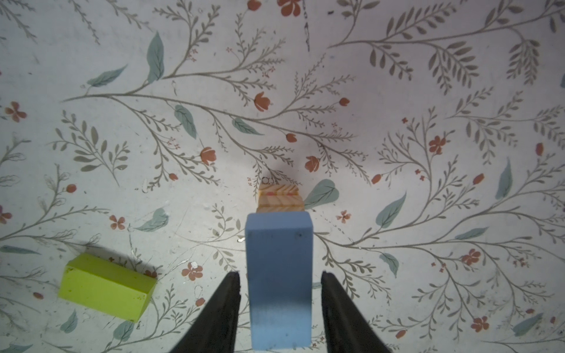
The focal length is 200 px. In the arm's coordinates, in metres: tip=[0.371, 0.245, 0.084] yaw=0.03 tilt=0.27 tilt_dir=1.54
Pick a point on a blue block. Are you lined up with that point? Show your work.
Blue block: pixel (279, 244)
Going straight down, the gripper lands at: (278, 284)
Gap right in the picture: about 0.001 m
Gap up in the picture: about 0.025 m
Picture right, in the arm's axes = (cos(yaw), sin(yaw)) = (cos(0.03), sin(0.03)) = (1.000, 0.030)
Picture up, in the arm's axes = (-sin(yaw), cos(yaw)) = (-0.030, 1.000)
Move = gap right * picture right + gap up * picture up = 0.001 * (1.000, 0.030) + 0.025 * (-0.030, 1.000) = (0.000, 0.025) m
New position = tip + move = (0.371, 0.245) + (0.000, 0.025) = (0.371, 0.270) m
Distance to move = sqrt(0.000^2 + 0.025^2) = 0.025 m
Lined up (within 0.02 m)? 0.025 >= 0.02, so no
